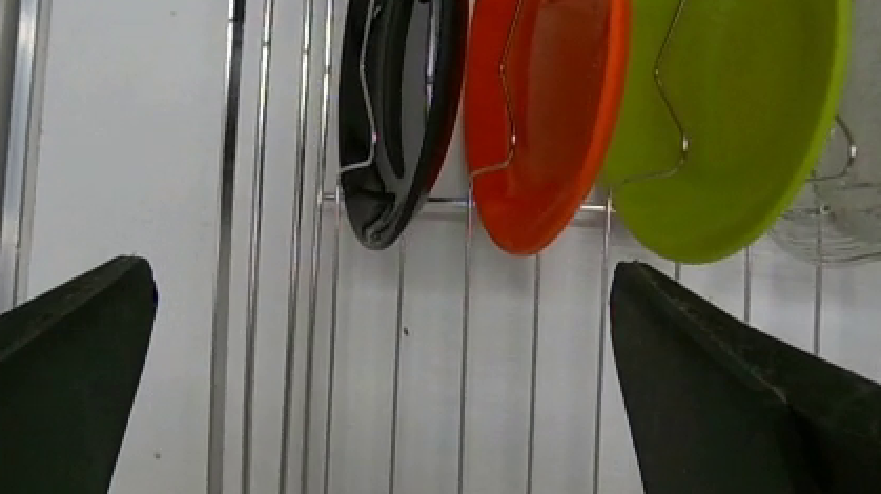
Of the black plate @ (402, 64) and the orange-red plate @ (545, 64), the object located farther from the end-effector's fingertips is the orange-red plate.
The horizontal direction the black plate @ (402, 64) must move in the image to reach the lime green plate @ (747, 72) is right.
